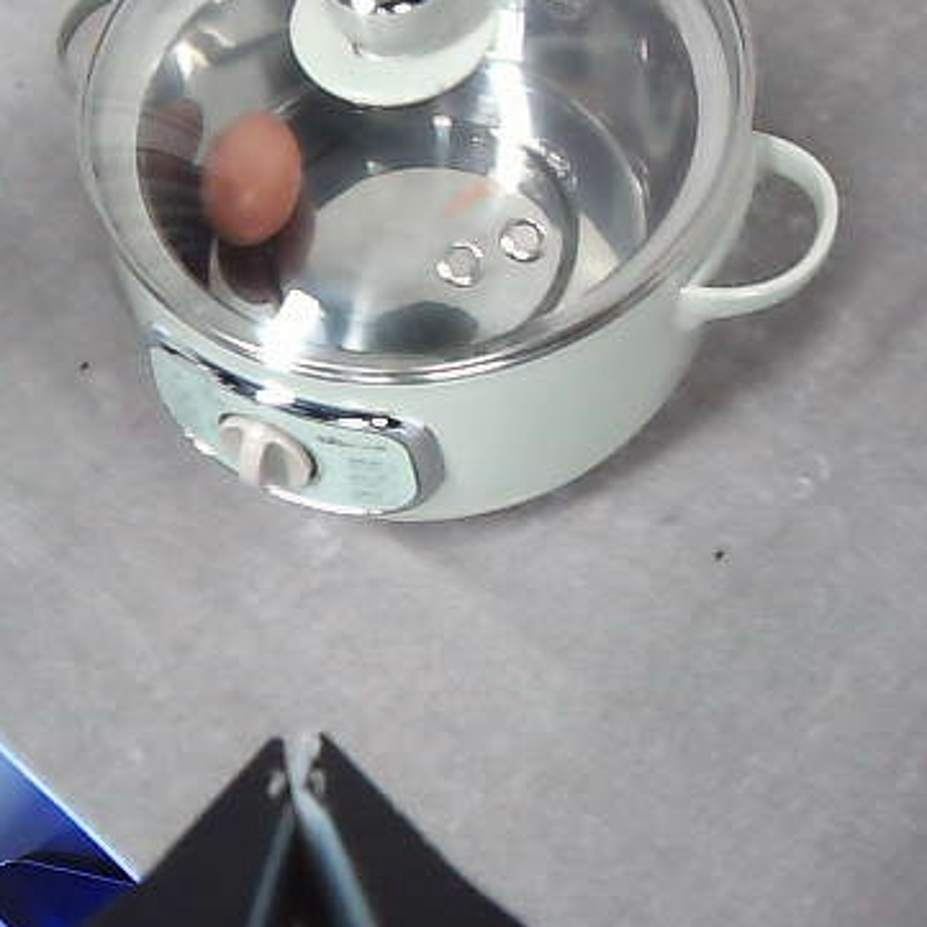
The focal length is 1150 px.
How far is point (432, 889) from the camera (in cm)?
9.4
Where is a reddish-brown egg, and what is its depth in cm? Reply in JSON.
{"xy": [255, 170], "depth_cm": 46.8}
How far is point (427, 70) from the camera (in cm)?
37.8
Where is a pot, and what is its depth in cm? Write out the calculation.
Position in the image: (489, 417)
Edges: (103, 227), (838, 227)
Size in pixels = 838 − 103 = 735 px
Physical size ≈ 25.0 cm
Depth = focal length × physical size / size in pixels = 1150 × 25.0 / 735 = 39.1 cm
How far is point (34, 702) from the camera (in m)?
0.49
